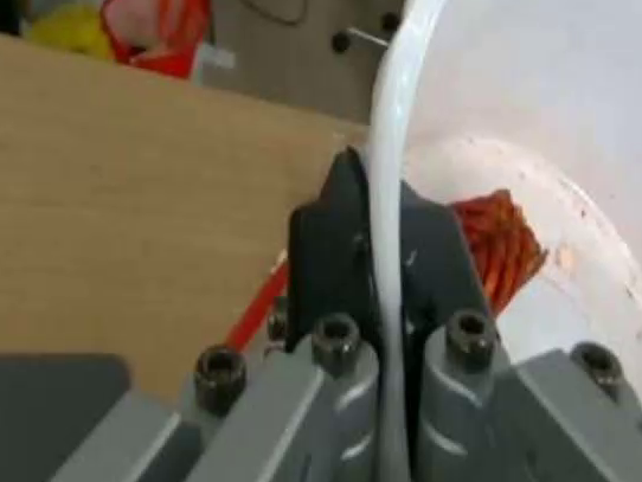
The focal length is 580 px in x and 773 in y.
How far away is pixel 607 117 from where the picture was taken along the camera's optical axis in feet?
0.725

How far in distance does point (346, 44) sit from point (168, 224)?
188.9cm

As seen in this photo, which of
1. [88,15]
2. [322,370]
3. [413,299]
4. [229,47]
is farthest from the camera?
[229,47]

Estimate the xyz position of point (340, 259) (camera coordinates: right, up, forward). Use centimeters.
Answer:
(0.4, -0.3, 11.9)

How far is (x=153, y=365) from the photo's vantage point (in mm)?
482

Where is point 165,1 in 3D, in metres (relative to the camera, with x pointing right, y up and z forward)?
(-0.410, 0.472, 1.481)

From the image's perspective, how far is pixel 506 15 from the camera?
0.195 metres

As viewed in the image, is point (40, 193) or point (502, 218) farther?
point (40, 193)

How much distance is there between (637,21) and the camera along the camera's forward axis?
0.202 metres

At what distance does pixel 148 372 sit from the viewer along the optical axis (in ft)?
1.565

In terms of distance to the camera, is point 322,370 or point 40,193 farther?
point 40,193

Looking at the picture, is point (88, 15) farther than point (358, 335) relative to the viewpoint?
Yes

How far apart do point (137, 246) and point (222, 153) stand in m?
0.139

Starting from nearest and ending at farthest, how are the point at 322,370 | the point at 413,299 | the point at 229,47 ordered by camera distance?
1. the point at 322,370
2. the point at 413,299
3. the point at 229,47

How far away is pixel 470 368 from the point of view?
0.317ft

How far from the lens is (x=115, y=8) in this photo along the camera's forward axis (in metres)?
1.431

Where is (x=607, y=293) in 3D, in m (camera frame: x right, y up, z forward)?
(0.112, -0.015, 0.229)

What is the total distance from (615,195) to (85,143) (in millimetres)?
471

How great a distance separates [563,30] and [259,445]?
0.175 meters

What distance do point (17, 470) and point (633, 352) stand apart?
0.387 m

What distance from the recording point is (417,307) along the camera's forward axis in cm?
10.9

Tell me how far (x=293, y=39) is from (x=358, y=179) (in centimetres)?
215.6

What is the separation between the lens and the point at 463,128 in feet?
0.708
